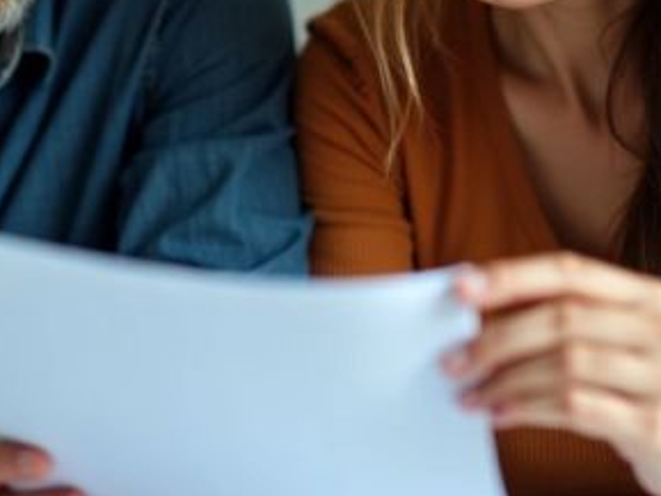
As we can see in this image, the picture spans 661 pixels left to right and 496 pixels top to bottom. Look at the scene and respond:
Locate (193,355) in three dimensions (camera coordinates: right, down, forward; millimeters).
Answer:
(-56, 44, 786)

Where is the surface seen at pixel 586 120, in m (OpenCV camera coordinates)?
(0.21, -0.10, 1.58)

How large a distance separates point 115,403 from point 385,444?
118mm

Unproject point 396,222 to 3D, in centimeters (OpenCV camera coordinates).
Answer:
(5, -2, 153)

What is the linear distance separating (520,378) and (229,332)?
0.50 feet

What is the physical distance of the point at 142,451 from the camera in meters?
0.87

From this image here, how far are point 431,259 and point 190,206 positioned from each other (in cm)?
23

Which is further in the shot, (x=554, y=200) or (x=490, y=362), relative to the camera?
(x=554, y=200)

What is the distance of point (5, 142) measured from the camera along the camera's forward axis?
5.08 feet

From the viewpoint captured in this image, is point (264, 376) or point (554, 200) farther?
point (554, 200)

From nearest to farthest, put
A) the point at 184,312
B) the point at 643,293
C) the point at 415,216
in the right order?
the point at 184,312, the point at 643,293, the point at 415,216

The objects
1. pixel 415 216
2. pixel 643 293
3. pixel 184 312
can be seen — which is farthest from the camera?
pixel 415 216

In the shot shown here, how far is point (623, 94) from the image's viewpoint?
155cm

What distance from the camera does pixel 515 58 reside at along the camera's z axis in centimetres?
161

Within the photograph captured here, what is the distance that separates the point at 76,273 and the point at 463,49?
2.94ft

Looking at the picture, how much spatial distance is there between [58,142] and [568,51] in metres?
0.42

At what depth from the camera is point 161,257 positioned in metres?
1.40

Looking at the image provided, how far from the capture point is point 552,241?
1.53m

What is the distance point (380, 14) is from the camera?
152 centimetres

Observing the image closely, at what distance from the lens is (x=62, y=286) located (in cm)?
76

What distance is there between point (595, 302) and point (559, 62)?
729mm

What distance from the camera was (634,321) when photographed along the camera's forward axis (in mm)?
893
